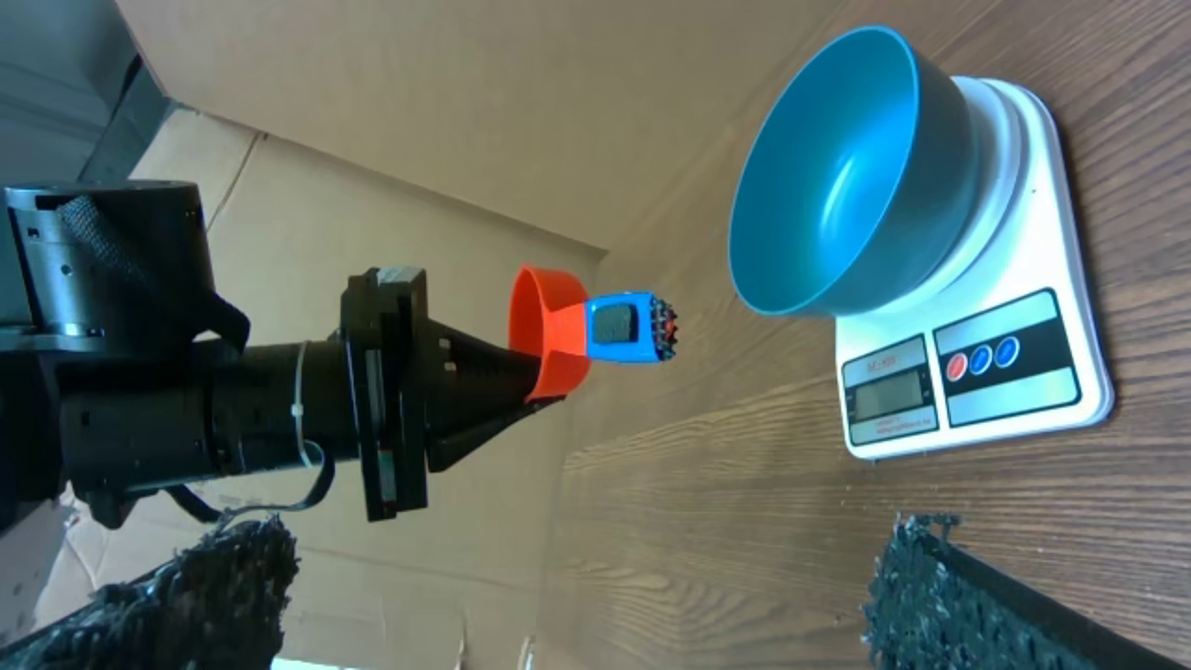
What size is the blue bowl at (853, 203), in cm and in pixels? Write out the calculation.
True size ≈ 15.2 cm
Opposite edges: (771, 313), (935, 67)
Apparent size = √((935 - 771)² + (313 - 67)²) = 296 px
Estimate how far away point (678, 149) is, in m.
0.810
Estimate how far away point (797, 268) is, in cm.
41.1
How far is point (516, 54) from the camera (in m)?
0.699
